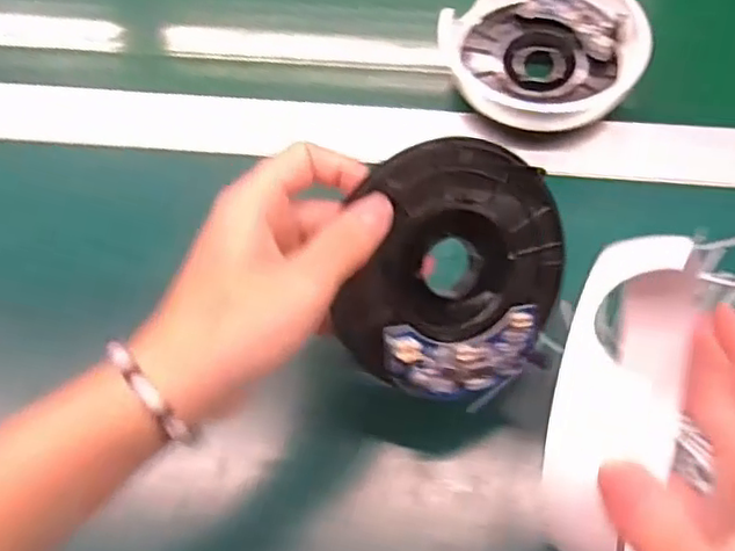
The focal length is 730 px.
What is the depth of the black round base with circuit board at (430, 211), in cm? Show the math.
Opposite edges: (452, 136), (452, 401)
Actual size ≈ 10.6 cm
Size in the image = 401 - 136 = 265 px
Depth = focal length · actual size / size in the image = 730 · 10.6 / 265 = 29.2 cm
